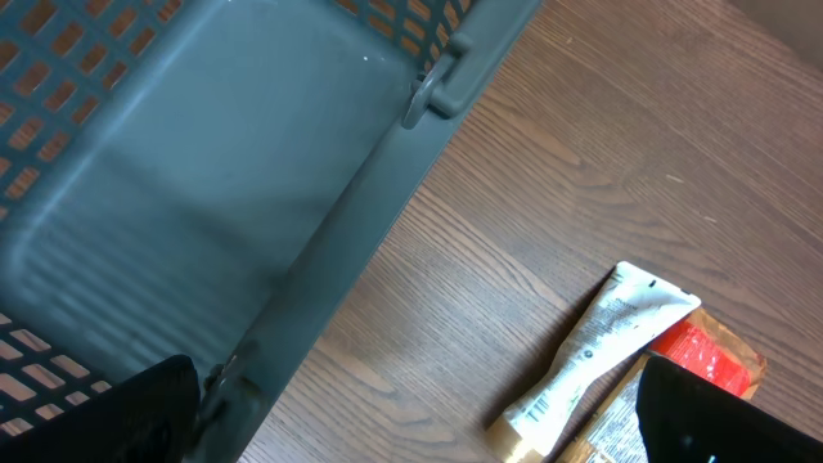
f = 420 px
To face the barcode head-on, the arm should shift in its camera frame down.
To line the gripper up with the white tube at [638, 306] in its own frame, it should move 192 millimeters right and 140 millimeters down.
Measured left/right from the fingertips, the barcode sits 99 millimeters right.
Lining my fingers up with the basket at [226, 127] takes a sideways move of 164 millimeters left.
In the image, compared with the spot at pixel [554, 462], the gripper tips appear higher.
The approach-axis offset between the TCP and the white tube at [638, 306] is 221 millimeters.
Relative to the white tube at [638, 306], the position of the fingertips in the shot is lower.
